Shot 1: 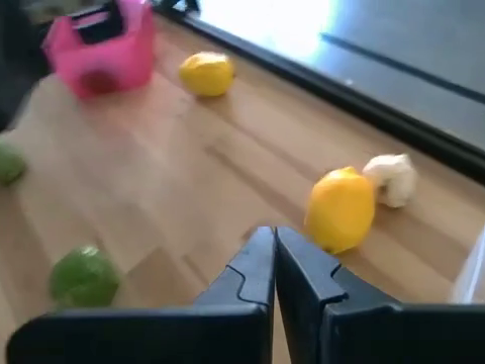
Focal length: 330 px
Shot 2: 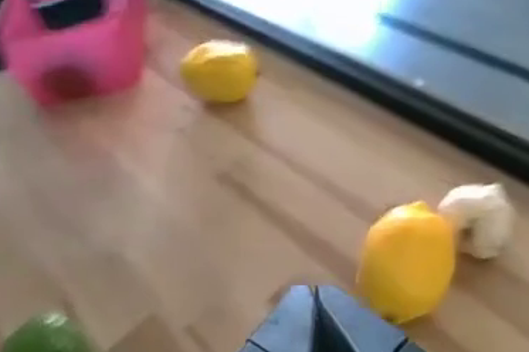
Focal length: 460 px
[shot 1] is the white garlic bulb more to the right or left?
right
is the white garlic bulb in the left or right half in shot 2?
right
